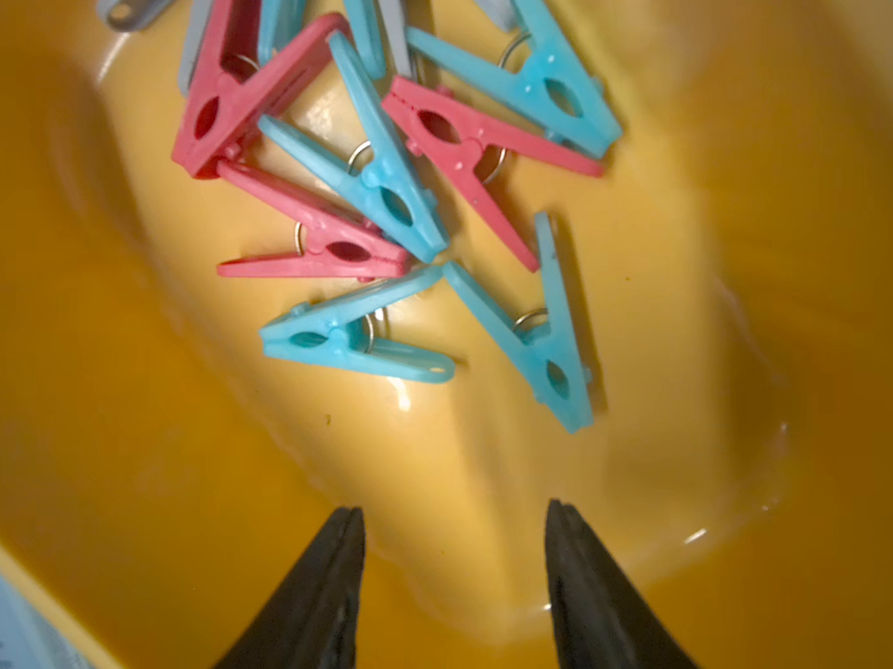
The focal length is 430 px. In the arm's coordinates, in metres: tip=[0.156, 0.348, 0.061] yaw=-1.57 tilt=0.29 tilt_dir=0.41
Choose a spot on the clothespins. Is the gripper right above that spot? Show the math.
Clothespins: pixel (383, 169)
Spot straight below the gripper: (475, 429)
Error right in the image ≈ -0.023 m
Error up in the image ≈ 0.073 m
Image right, in the arm's axes = (cos(yaw), sin(yaw)) = (cos(-1.57), sin(-1.57)) = (0.001, -1.000)
Image up, in the arm's axes = (-sin(yaw), cos(yaw)) = (1.000, 0.001)
Move = error right × image right + error up × image up = -0.023 × (0.001, -1.000) + 0.073 × (1.000, 0.001) = (0.073, 0.023) m
New position = tip + move = (0.156, 0.348) + (0.073, 0.023) = (0.229, 0.371) m
Distance to move = √(0.073² + 0.023²) = 0.077 m
Lined up (within 0.02 m)? 0.077 ≥ 0.02, so no
